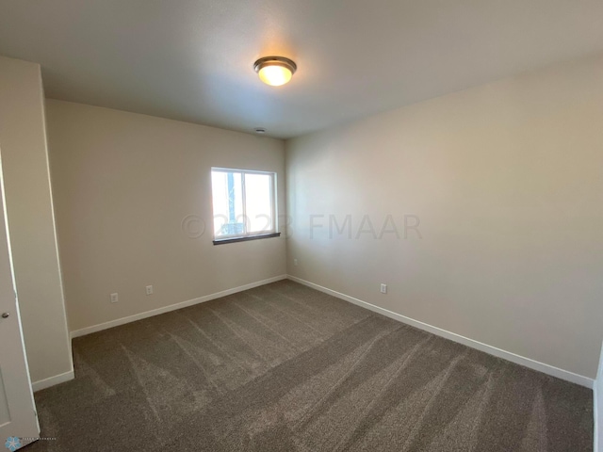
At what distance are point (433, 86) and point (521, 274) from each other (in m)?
1.86

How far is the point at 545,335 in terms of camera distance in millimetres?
2189

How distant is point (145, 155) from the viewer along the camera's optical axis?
3.18 meters

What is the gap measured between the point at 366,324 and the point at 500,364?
1.27 m

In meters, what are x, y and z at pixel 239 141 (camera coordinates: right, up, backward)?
(-0.96, 1.31, -4.02)

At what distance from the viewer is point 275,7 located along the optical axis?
4.49ft

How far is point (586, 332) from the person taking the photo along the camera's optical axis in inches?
79.5

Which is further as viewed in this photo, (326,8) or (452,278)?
(452,278)

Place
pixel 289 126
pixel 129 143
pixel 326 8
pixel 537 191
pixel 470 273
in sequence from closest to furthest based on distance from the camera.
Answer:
1. pixel 326 8
2. pixel 537 191
3. pixel 470 273
4. pixel 129 143
5. pixel 289 126

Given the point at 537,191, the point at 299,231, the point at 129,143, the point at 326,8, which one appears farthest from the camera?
the point at 299,231

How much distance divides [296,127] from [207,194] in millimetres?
1599

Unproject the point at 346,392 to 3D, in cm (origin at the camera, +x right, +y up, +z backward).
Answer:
(35, -129, -201)

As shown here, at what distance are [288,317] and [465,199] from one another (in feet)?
7.86

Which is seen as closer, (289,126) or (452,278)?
(452,278)

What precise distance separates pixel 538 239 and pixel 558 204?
1.01 feet

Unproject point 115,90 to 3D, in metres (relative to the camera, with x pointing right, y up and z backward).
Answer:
(-1.73, 1.26, -2.41)

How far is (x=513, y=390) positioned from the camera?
2.02m

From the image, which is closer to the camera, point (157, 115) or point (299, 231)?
point (157, 115)

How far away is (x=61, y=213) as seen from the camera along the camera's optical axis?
2707 mm

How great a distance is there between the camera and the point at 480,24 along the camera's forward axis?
1.51 meters

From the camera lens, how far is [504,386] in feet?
6.74

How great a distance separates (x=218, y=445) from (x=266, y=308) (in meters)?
1.99

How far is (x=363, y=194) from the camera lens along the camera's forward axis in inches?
135
